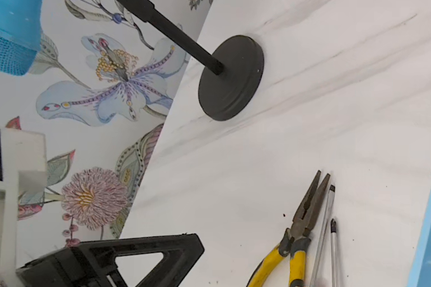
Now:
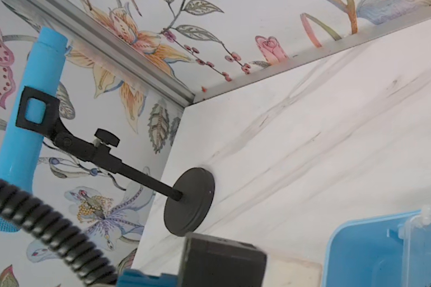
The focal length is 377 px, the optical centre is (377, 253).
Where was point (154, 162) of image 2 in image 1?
[188, 20]
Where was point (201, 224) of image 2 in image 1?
[242, 110]
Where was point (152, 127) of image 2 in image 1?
out of view
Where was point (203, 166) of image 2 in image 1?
[251, 35]
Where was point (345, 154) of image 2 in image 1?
out of view
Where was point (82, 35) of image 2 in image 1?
out of view
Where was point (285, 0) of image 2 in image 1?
out of view
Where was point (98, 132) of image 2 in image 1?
out of view
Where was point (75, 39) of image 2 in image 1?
out of view
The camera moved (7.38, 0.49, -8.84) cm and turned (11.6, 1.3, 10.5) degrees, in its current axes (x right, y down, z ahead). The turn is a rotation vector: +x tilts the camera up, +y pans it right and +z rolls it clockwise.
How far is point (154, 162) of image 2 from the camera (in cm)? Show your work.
Match in image 1: (188, 20)
Lens distortion: small, but non-square pixels can throw off triangulation
Depth ≈ 76.3 cm
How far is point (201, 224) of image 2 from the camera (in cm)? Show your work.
Match in image 1: (242, 110)
Lens distortion: small, but non-square pixels can throw off triangulation
Depth ≈ 59.5 cm
